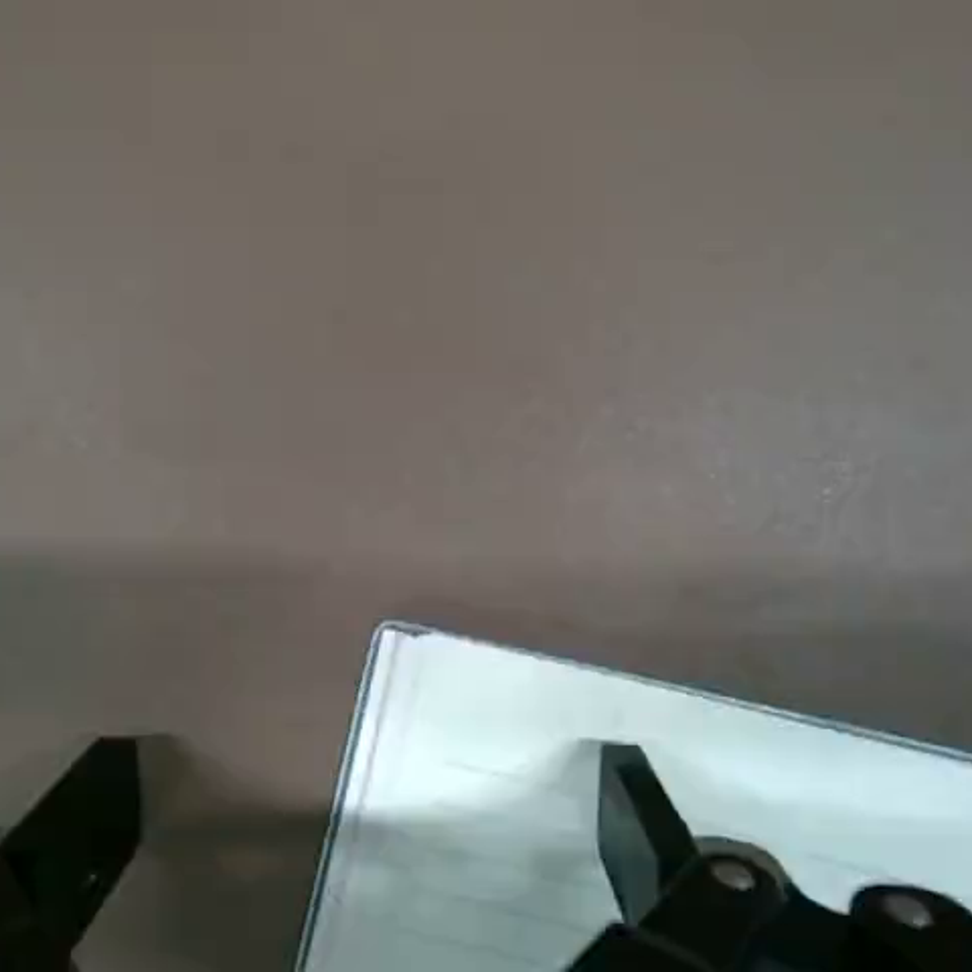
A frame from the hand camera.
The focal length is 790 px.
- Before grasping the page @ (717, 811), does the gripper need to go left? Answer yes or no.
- no
